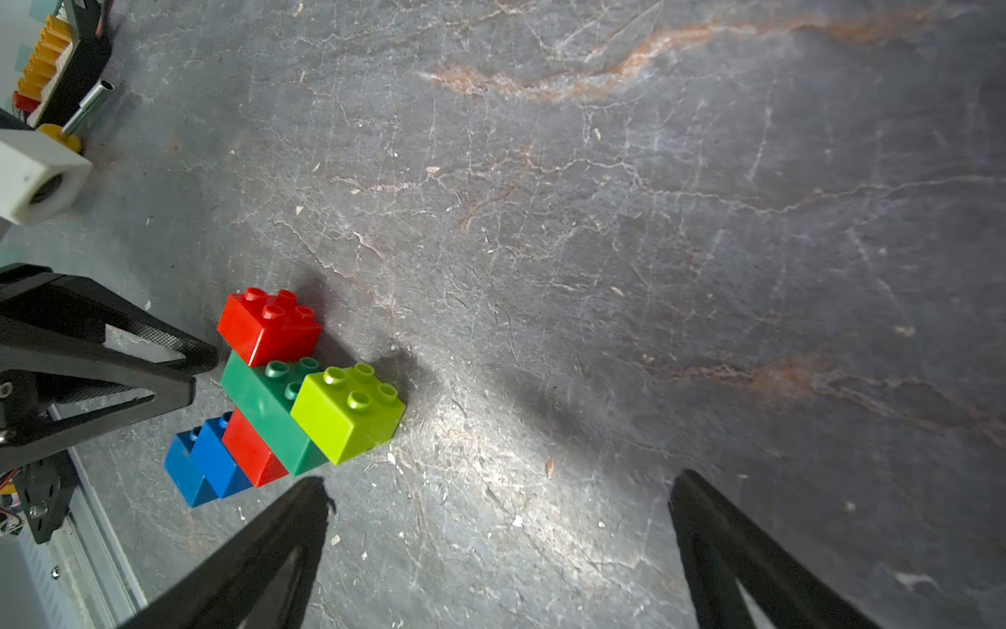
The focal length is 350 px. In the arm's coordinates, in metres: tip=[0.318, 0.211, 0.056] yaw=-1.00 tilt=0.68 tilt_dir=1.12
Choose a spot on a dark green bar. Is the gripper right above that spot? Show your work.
Dark green bar: pixel (261, 397)
Going straight down, the gripper lands at: (542, 457)
Gap right in the image ≈ -0.123 m
Gap up in the image ≈ 0.018 m
Image right, in the arm's axes = (cos(yaw), sin(yaw)) = (cos(-1.00), sin(-1.00)) = (0.540, -0.841)
Image up, in the arm's axes = (-sin(yaw), cos(yaw)) = (0.841, 0.540)
Move = gap right × image right + gap up × image up = -0.123 × (0.540, -0.841) + 0.018 × (0.841, 0.540) = (-0.051, 0.113) m
New position = tip + move = (0.318, 0.211) + (-0.051, 0.113) = (0.267, 0.324) m
Distance to move = √((-0.051)² + 0.113²) = 0.124 m
Lined up (within 0.02 m)? 0.124 ≥ 0.02, so no
